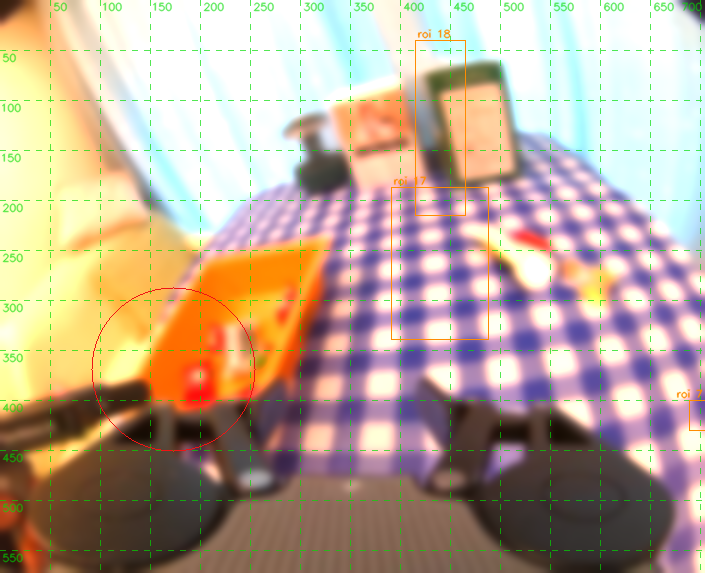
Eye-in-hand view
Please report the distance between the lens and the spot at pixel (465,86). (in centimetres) 37.6 cm
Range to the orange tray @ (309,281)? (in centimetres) 34.5 cm
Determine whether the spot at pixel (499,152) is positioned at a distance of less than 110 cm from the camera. yep
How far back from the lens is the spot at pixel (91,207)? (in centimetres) 103.5 cm
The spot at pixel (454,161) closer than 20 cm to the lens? nope
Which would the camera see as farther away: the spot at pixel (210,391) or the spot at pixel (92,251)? the spot at pixel (92,251)
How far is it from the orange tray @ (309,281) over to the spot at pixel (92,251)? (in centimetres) 125.1 cm
